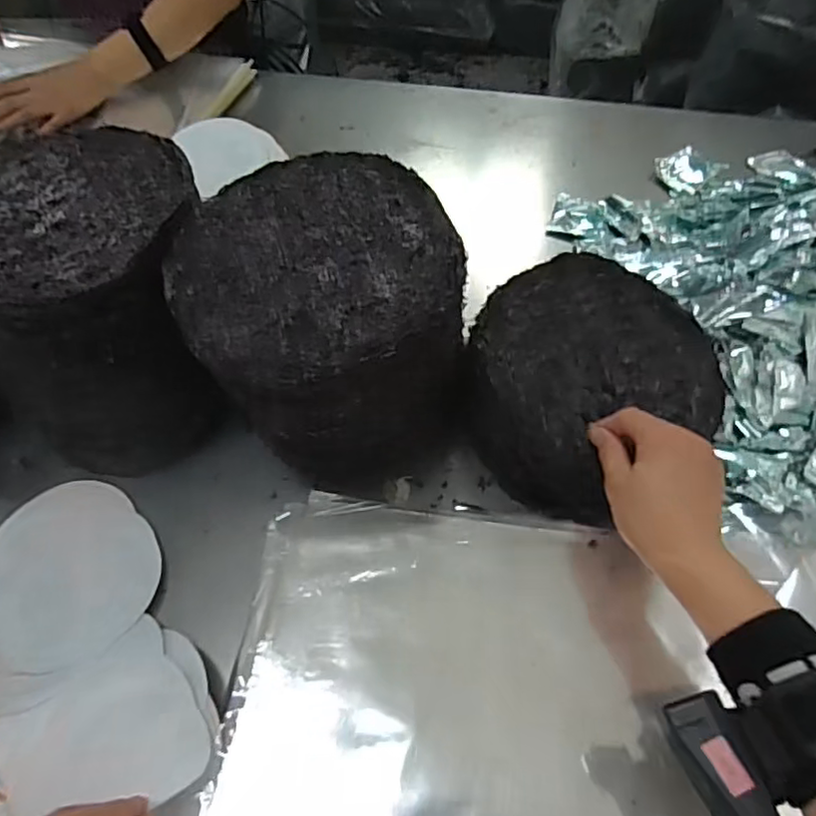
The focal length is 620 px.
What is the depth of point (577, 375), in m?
0.483
